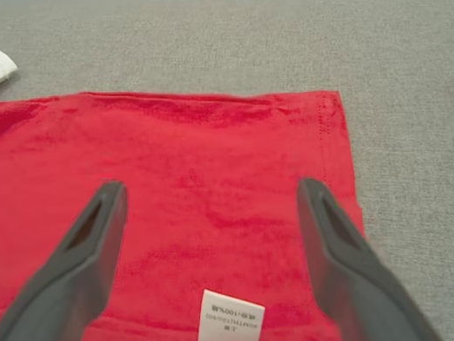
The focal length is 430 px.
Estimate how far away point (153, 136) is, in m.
0.28
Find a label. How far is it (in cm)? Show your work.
Location: (231, 320)
Edges: (200, 318), (262, 324)
Apparent size = sqrt((262 - 200)**2 + (324 - 318)**2) = 62 px
True size ~ 2.5 cm
Depth = focal length * true size / apparent size = 430 * 2.5 / 62 = 17.3 cm
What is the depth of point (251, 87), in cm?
31.6
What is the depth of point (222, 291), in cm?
21.5
